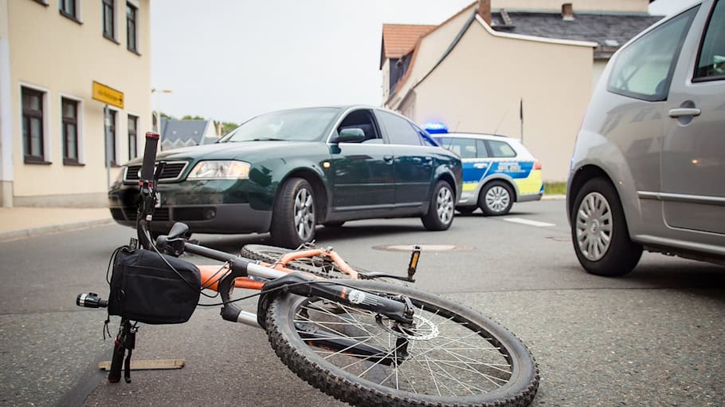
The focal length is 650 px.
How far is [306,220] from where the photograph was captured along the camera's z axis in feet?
22.9

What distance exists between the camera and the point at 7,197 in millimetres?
14383

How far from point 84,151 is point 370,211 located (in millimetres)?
13504

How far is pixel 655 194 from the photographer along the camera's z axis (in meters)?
4.50

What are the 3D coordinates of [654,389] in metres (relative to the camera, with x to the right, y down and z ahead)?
(1.18, 0.75, 2.63)

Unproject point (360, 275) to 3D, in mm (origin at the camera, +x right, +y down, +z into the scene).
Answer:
(-10, 372, 3367)

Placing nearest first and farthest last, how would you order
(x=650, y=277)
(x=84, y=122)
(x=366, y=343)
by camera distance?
(x=366, y=343), (x=650, y=277), (x=84, y=122)

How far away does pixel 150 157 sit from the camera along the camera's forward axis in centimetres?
231

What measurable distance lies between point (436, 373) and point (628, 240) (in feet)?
9.62

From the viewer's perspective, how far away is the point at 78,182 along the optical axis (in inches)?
715

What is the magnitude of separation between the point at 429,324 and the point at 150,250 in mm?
1089

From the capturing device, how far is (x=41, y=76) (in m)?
16.3

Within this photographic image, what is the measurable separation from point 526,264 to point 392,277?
123 inches

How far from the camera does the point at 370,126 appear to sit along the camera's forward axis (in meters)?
8.54

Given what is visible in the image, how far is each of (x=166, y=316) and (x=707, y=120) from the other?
11.2 feet

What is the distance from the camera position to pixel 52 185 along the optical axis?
16.7 meters

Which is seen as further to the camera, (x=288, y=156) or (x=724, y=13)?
(x=288, y=156)

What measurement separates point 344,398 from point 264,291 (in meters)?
0.55

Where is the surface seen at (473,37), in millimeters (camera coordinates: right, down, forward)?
(5323, -7918, 31250)

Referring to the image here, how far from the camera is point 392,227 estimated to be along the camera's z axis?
10.5 m

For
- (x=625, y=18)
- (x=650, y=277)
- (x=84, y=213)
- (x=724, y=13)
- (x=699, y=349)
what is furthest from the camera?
(x=625, y=18)

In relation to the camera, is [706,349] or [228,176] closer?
[706,349]

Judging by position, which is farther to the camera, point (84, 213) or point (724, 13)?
point (84, 213)
